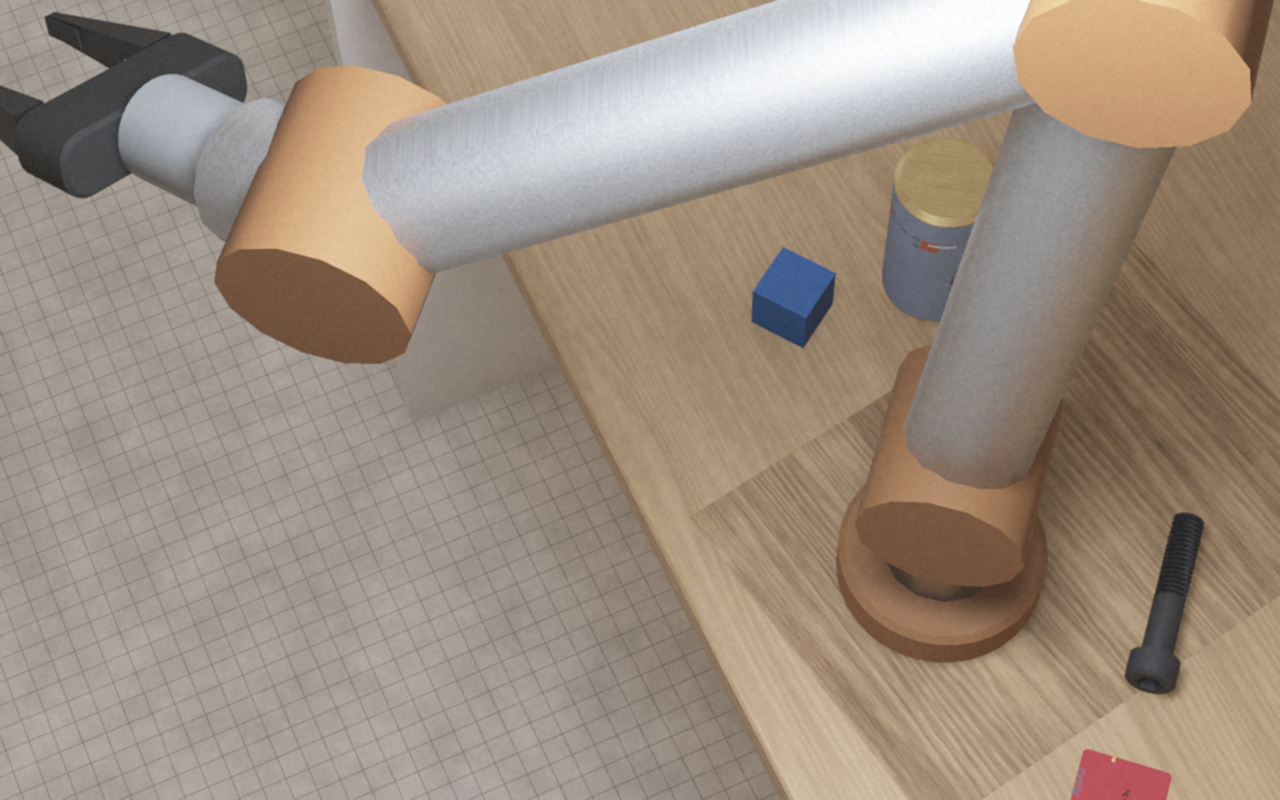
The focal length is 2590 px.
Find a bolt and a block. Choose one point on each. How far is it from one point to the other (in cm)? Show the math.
Bolt: at (1166, 610), depth: about 156.0 cm
Block: at (793, 297), depth: about 165.3 cm
Difference across the image: about 29.2 cm
Depth difference = 165.3 - 156.0 = 9.3 cm
Distance = sqrt(difference across the image^2 + depth difference^2) = sqrt(29.2^2 + 9.3^2) = 30.6 cm
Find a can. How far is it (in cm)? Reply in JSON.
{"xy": [932, 222], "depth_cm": 158.5}
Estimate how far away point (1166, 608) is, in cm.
156.1
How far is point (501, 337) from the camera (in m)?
2.51
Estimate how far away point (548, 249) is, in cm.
172.0
